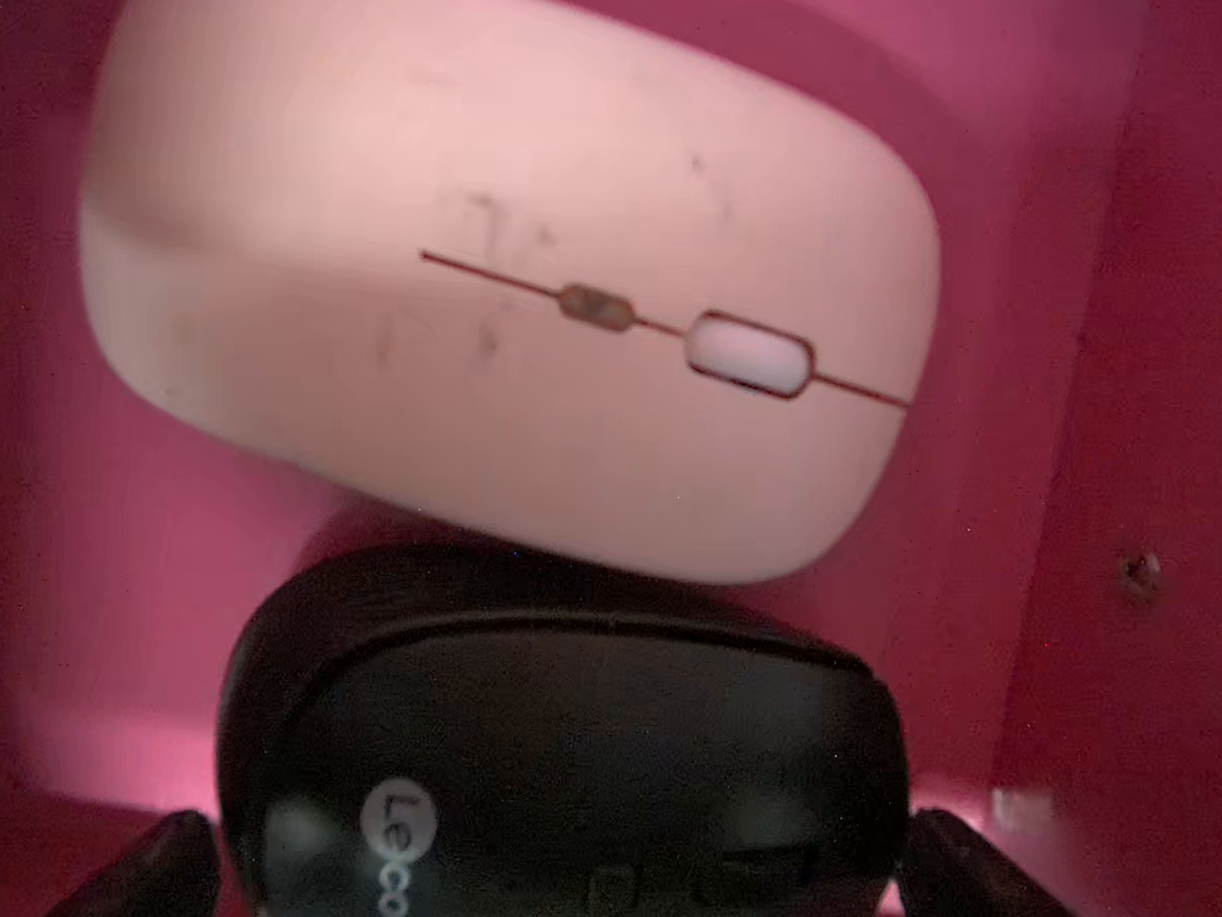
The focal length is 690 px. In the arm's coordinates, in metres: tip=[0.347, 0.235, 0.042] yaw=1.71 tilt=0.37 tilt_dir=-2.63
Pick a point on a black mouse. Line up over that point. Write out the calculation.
Black mouse: at (564, 784)
Going straight down, the gripper lands at: (555, 843)
Offset right in the image ≈ 0.002 m
Offset up in the image ≈ 0.014 m
Image right, in the arm's axes = (cos(yaw), sin(yaw)) = (cos(1.71), sin(1.71)) = (-0.139, 0.990)
Image up, in the arm's axes = (-sin(yaw), cos(yaw)) = (-0.990, -0.139)
Move = offset right · image right + offset up · image up = 0.002 · (-0.139, 0.990) + 0.014 · (-0.990, -0.139) = (-0.014, 0.000) m
New position = tip + move = (0.347, 0.235) + (-0.014, 0.000) = (0.333, 0.235) m
Distance to move = √((-0.014)² + 0.000²) = 0.014 m
Lined up already (within 0.02 m)? 0.014 < 0.02, so yes
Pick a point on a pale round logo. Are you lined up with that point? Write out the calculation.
Pale round logo: at (400, 814)
Going straight down, the gripper lands at: (555, 843)
Offset right in the image ≈ -0.017 m
Offset up in the image ≈ 0.011 m
Image right, in the arm's axes = (cos(yaw), sin(yaw)) = (cos(1.71), sin(1.71)) = (-0.139, 0.990)
Image up, in the arm's axes = (-sin(yaw), cos(yaw)) = (-0.990, -0.139)
Move = offset right · image right + offset up · image up = -0.017 · (-0.139, 0.990) + 0.011 · (-0.990, -0.139) = (-0.009, -0.018) m
New position = tip + move = (0.347, 0.235) + (-0.009, -0.018) = (0.338, 0.217) m
Distance to move = √((-0.009)² + (-0.018)²) = 0.02012 m
Lined up (within 0.02 m)? 0.02012 ≥ 0.02, so no
